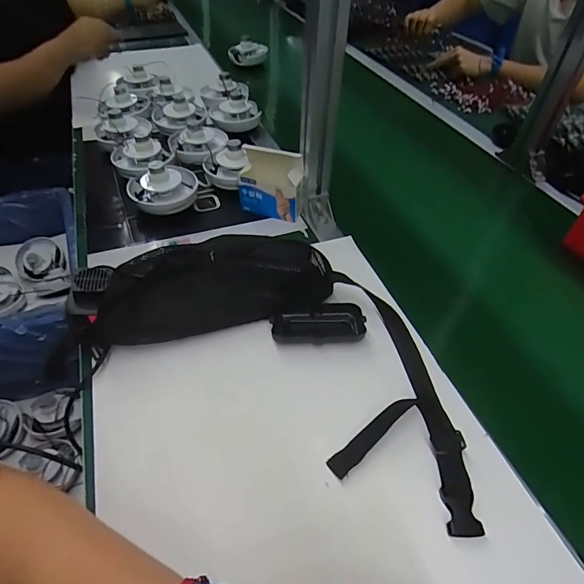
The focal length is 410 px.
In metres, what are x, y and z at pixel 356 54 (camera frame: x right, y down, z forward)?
(0.160, -0.587, 1.021)

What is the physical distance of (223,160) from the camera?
73.6 cm

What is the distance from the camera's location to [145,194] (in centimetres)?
68.4

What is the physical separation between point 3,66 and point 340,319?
0.935m

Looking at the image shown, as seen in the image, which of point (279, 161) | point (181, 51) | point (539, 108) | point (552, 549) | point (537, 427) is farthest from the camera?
point (181, 51)

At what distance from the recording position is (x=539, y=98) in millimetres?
718

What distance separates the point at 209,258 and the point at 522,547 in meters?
0.421

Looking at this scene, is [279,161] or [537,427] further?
[537,427]

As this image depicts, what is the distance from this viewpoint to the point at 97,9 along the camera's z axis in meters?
1.754

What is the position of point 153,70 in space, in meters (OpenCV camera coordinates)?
(-0.367, -0.588, 1.097)

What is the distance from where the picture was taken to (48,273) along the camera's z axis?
40.15 inches

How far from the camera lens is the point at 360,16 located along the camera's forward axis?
1.174 m

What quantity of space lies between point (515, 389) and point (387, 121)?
2.509 feet

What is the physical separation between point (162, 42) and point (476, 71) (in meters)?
1.077

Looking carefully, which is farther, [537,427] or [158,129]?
[537,427]

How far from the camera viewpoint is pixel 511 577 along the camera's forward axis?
1.120ft

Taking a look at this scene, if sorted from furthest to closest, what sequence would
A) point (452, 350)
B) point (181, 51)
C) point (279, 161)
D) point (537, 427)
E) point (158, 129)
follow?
1. point (181, 51)
2. point (452, 350)
3. point (537, 427)
4. point (158, 129)
5. point (279, 161)

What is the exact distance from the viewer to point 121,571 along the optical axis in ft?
0.976

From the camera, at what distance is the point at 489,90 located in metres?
1.013

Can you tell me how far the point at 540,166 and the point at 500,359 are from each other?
0.524 meters

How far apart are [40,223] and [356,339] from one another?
94.6cm

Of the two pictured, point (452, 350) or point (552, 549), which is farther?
point (452, 350)

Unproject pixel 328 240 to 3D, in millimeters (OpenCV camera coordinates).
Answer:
(57, -79, 637)
